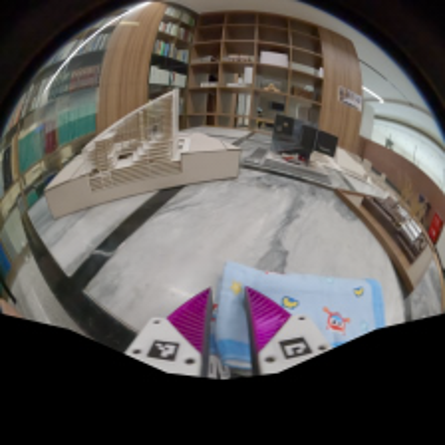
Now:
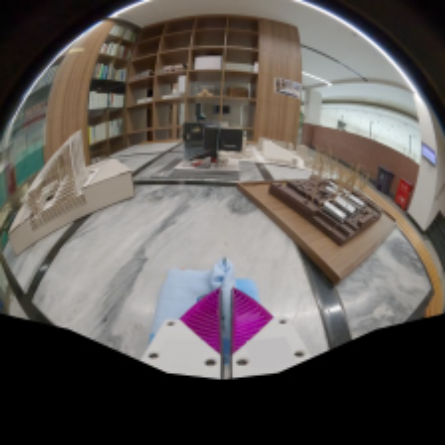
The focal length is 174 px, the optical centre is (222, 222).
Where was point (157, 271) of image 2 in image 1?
[304, 267]
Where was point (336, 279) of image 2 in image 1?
[411, 290]
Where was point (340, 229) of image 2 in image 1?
[412, 250]
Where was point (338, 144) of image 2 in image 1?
[387, 163]
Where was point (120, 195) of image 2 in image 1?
[222, 173]
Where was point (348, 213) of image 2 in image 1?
[414, 238]
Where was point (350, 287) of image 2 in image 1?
[414, 297]
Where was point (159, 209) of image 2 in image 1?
[275, 198]
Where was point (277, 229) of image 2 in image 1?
[376, 241]
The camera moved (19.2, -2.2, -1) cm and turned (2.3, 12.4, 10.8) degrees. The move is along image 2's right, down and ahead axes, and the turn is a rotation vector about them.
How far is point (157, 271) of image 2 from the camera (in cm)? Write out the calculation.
Same point in image 1: (304, 267)
Lens distortion: too large to triangulate
Depth by eye ≈ 27.0 cm
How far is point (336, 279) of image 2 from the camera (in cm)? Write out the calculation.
Same point in image 1: (411, 290)
Lens distortion: too large to triangulate
Depth by eye ≈ 24.3 cm
